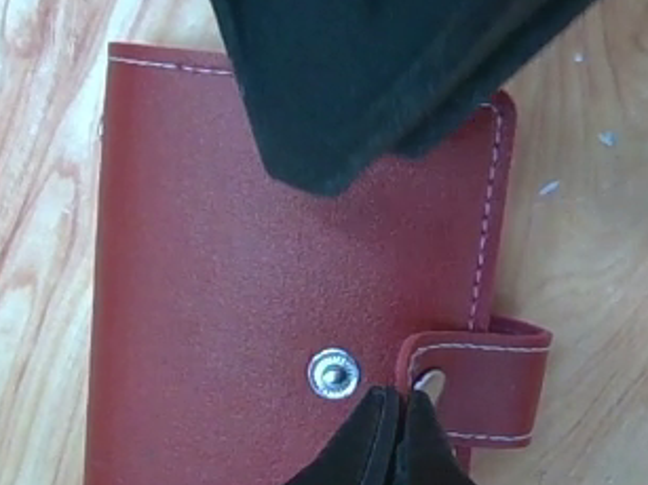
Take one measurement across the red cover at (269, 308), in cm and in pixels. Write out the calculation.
True size ≈ 7.8 cm
Edges: (95, 300), (513, 321)
Size in pixels = √((513 - 95)² + (321 - 300)²) = 419 px
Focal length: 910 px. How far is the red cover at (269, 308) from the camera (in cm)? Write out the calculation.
Depth = focal length · true size / size in pixels = 910 · 7.8 / 419 = 16.9 cm
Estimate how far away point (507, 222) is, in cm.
17.7
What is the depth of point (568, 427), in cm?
18.5
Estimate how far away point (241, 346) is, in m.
0.164
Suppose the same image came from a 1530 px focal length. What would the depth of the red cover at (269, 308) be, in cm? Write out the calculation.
Depth = focal length · true size / size in pixels = 1530 · 7.8 / 419 = 28.5 cm
